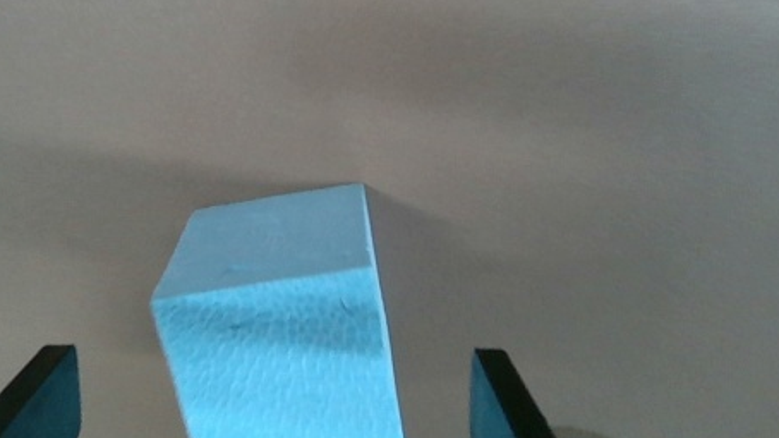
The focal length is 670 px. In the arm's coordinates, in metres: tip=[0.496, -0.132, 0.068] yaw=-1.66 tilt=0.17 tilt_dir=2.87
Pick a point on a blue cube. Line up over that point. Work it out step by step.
Blue cube: at (277, 352)
Spot straight below the gripper: (278, 354)
Gap right in the picture ≈ -0.001 m
Gap up in the picture ≈ 0.001 m
Picture right, in the arm's axes = (cos(yaw), sin(yaw)) = (cos(-1.66), sin(-1.66)) = (-0.089, -0.996)
Picture up, in the arm's axes = (-sin(yaw), cos(yaw)) = (0.996, -0.089)
Move = gap right · picture right + gap up · picture up = -0.001 · (-0.089, -0.996) + 0.001 · (0.996, -0.089) = (0.001, 0.001) m
Goal = tip + move = (0.496, -0.132) + (0.001, 0.001) = (0.497, -0.131) m
Length of the move = √(0.001² + 0.001²) = 0.001 m
Lined up to begin with (within 0.02 m)? 0.001 < 0.02, so yes
